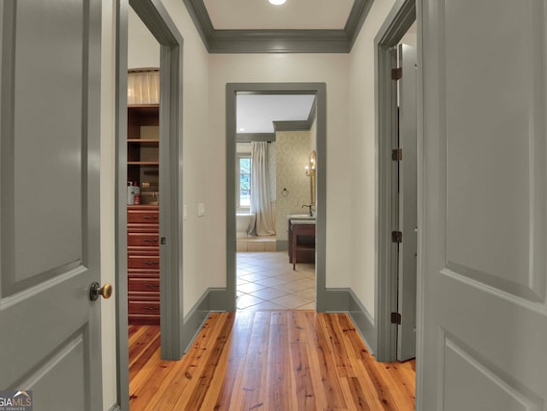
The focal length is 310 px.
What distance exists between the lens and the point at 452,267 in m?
0.99

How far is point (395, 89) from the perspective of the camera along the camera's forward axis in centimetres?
231

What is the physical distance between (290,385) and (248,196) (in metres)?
7.00

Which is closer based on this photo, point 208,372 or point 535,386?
point 535,386

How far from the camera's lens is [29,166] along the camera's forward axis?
748 mm

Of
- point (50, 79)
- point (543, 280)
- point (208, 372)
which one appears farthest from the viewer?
point (208, 372)

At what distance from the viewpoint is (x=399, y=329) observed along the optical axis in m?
2.28

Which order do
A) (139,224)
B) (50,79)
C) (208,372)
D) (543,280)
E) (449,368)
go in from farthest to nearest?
(139,224), (208,372), (449,368), (50,79), (543,280)

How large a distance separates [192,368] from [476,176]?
2157 mm

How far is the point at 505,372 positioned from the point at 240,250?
683 cm

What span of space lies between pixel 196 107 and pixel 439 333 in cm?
256

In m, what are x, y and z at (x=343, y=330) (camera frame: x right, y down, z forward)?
(0.64, 1.14, 2.82)

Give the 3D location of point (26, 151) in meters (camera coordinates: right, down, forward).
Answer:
(-0.58, -0.13, 0.74)

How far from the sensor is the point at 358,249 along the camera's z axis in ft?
9.75

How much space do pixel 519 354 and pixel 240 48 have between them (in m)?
3.34

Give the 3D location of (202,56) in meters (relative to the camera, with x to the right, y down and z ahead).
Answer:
(-0.69, -1.45, 3.01)

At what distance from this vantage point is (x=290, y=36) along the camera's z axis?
319cm

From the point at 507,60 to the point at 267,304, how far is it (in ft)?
10.7

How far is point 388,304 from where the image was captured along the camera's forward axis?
2.30 meters

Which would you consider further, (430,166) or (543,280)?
(430,166)

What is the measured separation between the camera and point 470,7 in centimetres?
88

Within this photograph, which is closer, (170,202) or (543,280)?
(543,280)

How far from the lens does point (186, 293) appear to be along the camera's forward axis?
8.28ft
